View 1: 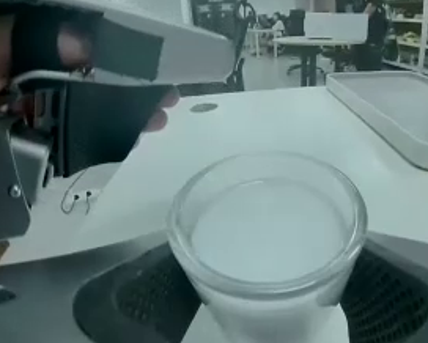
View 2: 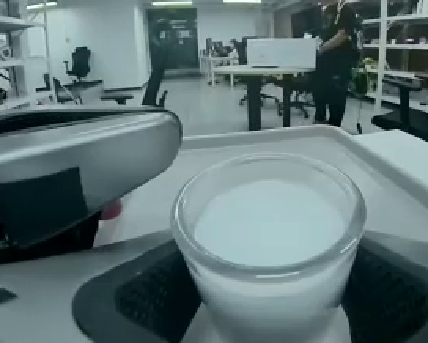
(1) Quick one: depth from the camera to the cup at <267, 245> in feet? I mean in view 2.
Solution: 0.3 ft.
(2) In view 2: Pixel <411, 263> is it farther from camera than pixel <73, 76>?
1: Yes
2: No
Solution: 2
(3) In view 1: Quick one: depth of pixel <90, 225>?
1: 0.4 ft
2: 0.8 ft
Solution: 2
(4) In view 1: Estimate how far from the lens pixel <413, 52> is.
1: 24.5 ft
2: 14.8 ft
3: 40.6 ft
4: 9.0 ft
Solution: 4
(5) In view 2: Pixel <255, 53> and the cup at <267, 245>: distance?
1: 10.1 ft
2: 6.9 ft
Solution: 2
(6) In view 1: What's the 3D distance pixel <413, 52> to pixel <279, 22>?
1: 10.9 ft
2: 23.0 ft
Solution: 1
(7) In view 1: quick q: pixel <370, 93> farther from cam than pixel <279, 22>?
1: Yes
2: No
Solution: 2
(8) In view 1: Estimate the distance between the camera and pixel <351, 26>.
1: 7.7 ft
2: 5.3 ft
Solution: 2
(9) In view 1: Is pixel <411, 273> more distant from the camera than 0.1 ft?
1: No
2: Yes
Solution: 2
